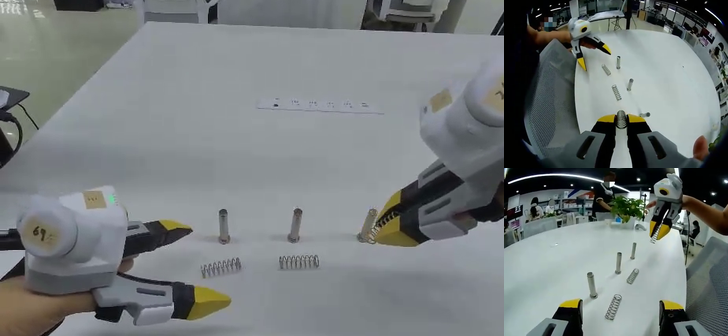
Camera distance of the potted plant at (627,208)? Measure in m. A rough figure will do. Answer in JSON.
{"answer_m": 0.8}
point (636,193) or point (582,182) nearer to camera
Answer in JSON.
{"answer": "point (582,182)"}
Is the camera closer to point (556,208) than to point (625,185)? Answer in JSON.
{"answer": true}
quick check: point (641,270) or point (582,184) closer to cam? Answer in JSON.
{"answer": "point (641,270)"}
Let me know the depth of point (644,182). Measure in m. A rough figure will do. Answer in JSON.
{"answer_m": 3.6}
